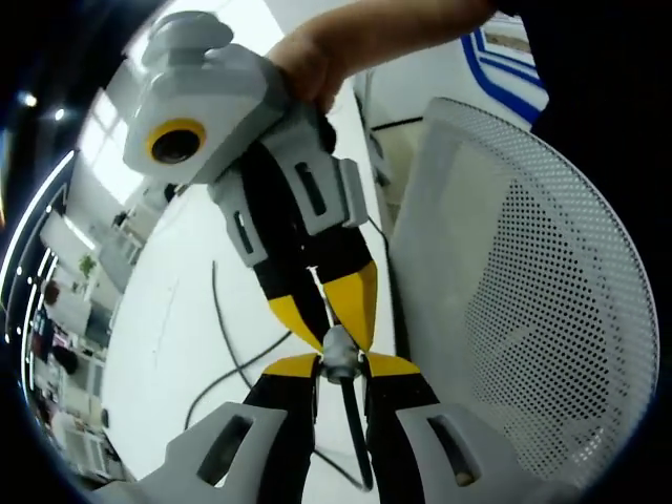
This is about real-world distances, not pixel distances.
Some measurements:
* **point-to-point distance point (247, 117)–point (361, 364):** 5.1in.
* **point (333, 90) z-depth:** 5.2in.
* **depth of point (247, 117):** 3.0in.
